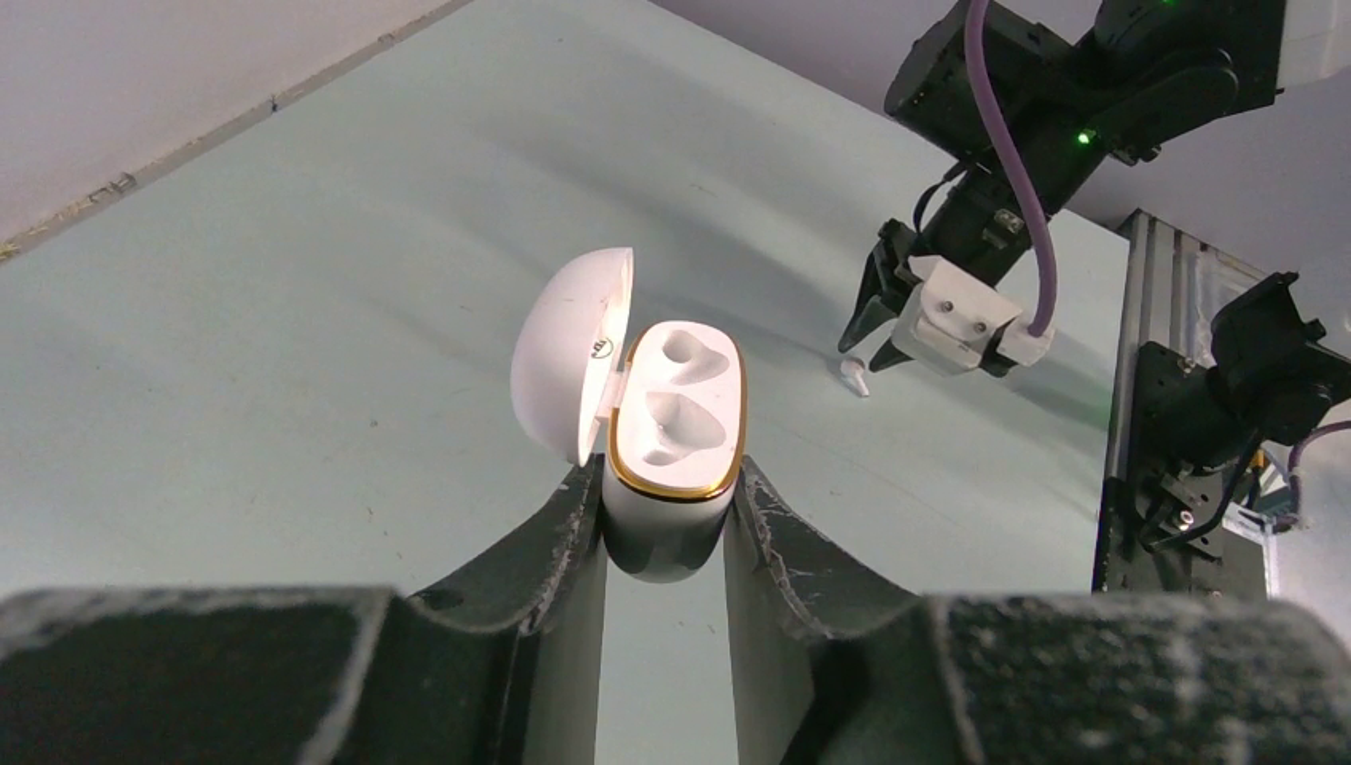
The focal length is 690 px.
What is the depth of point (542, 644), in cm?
6.6
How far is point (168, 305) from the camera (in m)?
0.428
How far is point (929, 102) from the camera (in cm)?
36.0
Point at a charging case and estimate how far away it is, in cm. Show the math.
Pixel: (668, 399)
Edges: (554, 276), (720, 520)
Size in pixels = sqrt((720 - 554)^2 + (520 - 276)^2) = 295 px
Physical size ≈ 5.0 cm
Depth = focal length * physical size / size in pixels = 690 * 5.0 / 295 = 11.7 cm
